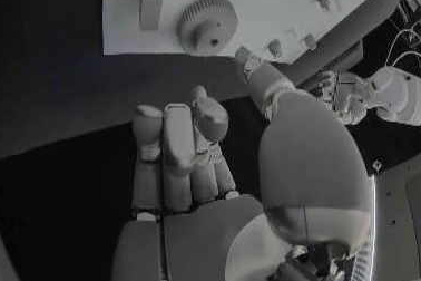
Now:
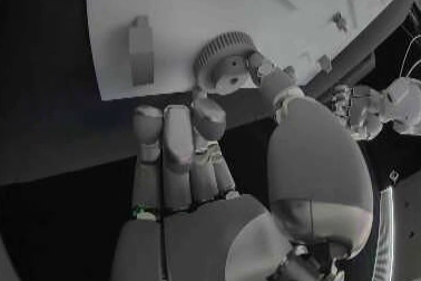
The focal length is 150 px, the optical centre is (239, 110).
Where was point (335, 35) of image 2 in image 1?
[319, 14]
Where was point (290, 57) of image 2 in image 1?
[275, 32]
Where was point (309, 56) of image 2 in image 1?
[294, 32]
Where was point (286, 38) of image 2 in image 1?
[272, 11]
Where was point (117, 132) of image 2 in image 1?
[111, 94]
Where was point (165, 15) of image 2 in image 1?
out of view
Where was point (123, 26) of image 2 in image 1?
out of view
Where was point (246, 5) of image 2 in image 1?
out of view
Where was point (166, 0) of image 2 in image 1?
out of view
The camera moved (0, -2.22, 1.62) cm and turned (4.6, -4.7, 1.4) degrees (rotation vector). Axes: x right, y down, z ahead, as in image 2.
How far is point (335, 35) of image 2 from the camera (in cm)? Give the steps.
In image 1: (319, 14)
Lens distortion: too large to triangulate
Estimated depth ≈ 20.6 cm
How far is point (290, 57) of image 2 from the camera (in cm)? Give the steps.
In image 1: (275, 32)
Lens distortion: too large to triangulate
Estimated depth ≈ 20.0 cm
